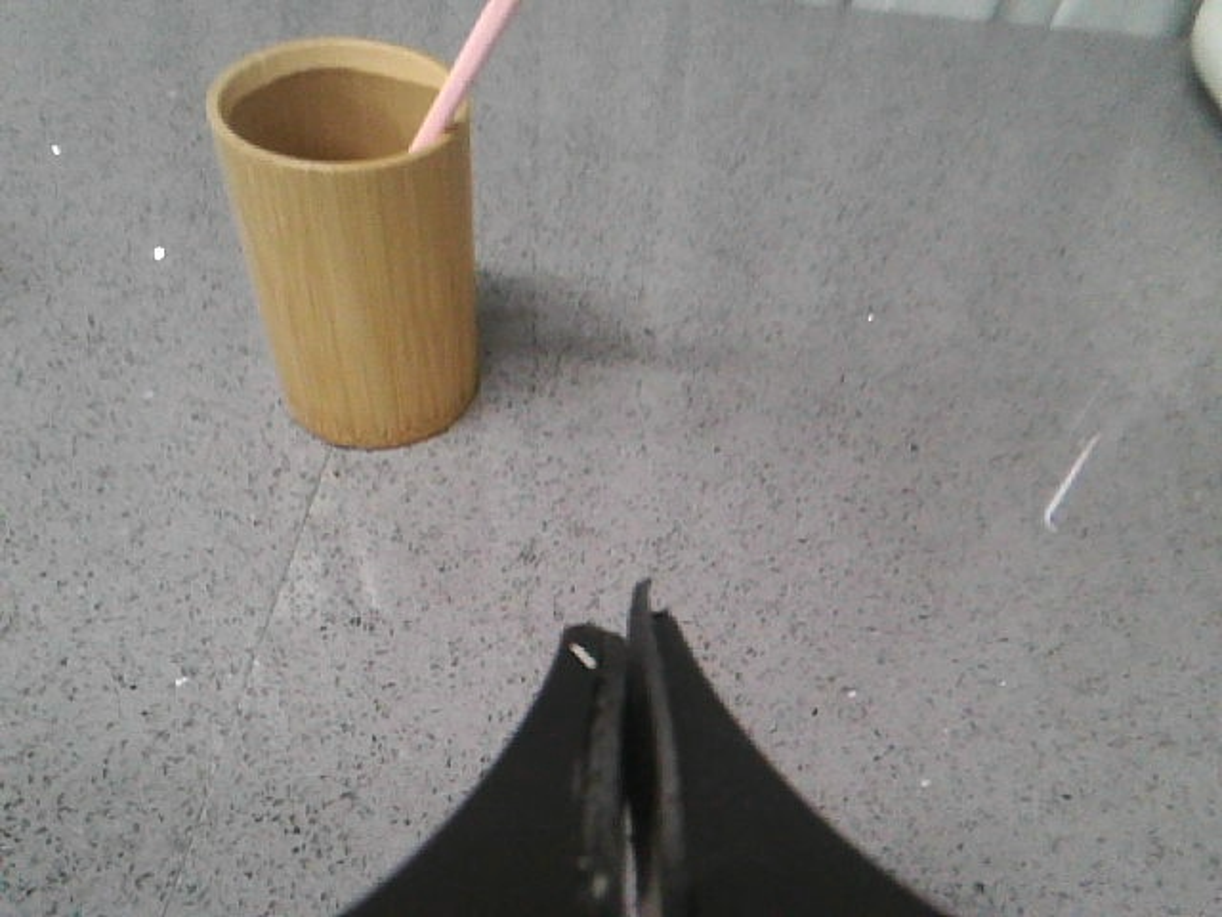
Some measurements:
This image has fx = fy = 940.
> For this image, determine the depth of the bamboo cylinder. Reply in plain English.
It's about 11.6 inches away.
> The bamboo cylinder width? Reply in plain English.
About 3.1 inches, judging by the image.
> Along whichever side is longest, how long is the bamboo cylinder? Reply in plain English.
I'd say 5.8 inches.
